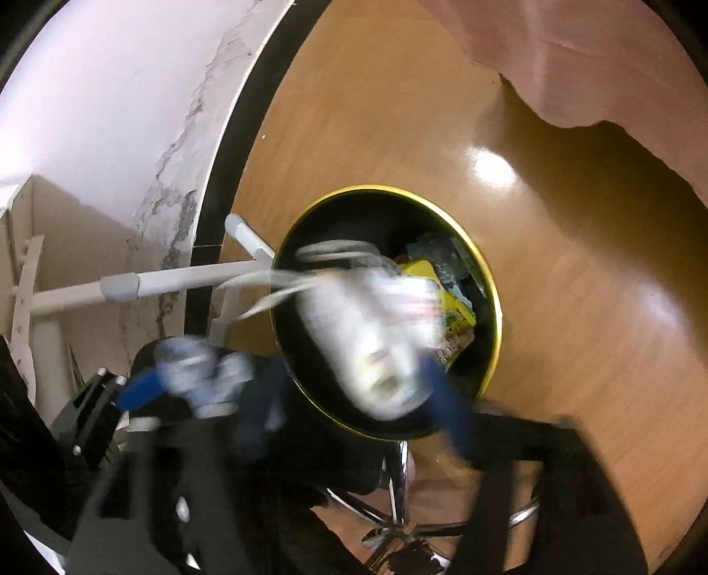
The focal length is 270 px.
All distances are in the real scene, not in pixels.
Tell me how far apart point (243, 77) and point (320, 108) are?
31.2 cm

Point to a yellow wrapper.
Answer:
(446,292)

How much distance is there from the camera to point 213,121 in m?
0.597

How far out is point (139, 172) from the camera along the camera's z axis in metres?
0.507

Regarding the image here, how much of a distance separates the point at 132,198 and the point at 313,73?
1.952 feet

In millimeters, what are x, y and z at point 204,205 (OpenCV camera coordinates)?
(-483, -299, 753)

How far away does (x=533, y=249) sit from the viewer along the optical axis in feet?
1.157

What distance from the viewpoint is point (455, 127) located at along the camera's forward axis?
394mm

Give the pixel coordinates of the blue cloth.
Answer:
(199,371)

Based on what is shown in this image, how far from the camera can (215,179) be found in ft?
2.390

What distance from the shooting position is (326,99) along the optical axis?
525mm

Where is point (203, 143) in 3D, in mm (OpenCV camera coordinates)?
(-442, -456, 623)

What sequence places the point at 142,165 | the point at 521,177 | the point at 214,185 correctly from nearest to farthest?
the point at 521,177, the point at 142,165, the point at 214,185

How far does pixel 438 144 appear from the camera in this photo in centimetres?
41.7

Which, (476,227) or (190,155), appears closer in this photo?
(476,227)

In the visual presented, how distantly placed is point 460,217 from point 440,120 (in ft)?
0.637

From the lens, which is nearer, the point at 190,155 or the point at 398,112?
the point at 398,112

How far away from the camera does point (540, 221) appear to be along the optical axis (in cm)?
33.9

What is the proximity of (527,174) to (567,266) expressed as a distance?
0.158 m

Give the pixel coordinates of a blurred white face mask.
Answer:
(380, 335)
